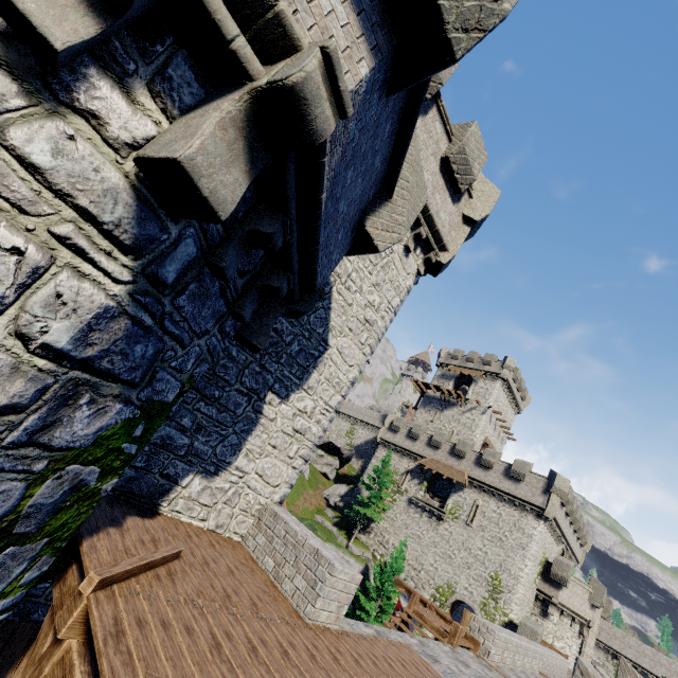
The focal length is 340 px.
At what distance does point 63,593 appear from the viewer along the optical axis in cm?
405

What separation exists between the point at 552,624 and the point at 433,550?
10835 millimetres

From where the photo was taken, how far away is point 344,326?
9234 mm

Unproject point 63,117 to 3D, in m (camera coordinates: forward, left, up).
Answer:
(2.00, 1.63, 1.31)

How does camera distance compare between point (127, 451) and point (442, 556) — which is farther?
point (442, 556)

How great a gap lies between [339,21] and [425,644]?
524 inches

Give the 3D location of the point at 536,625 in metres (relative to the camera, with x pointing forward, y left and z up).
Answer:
(25.75, -15.01, -21.77)

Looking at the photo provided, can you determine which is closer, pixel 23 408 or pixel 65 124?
pixel 65 124

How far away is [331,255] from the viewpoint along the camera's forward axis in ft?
17.1

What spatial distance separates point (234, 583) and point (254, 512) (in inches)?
91.4

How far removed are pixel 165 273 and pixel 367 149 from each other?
9.15 feet

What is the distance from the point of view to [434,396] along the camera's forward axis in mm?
51188

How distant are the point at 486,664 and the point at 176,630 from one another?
13.7 metres

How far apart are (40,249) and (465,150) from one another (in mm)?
11674

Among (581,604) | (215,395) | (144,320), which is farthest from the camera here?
(581,604)

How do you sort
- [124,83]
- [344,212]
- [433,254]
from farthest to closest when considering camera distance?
[433,254], [344,212], [124,83]

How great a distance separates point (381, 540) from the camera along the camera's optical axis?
119 ft

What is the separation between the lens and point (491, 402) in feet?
151

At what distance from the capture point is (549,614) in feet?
98.3

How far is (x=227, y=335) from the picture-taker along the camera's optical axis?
459 cm

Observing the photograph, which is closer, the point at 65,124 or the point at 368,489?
the point at 65,124

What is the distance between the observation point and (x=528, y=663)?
1630 cm

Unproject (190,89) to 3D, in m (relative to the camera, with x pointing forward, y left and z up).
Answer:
(2.44, 1.07, 1.80)
